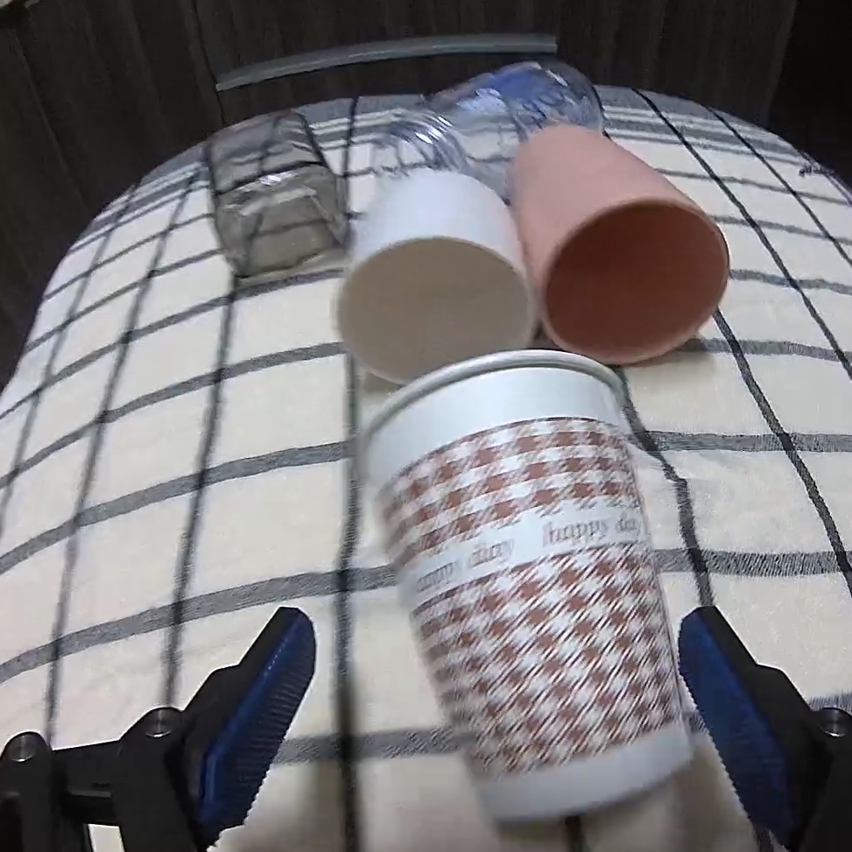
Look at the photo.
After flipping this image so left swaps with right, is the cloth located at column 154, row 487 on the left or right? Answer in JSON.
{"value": "right"}
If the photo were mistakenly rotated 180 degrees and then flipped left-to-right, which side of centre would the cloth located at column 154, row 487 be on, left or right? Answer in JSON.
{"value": "left"}
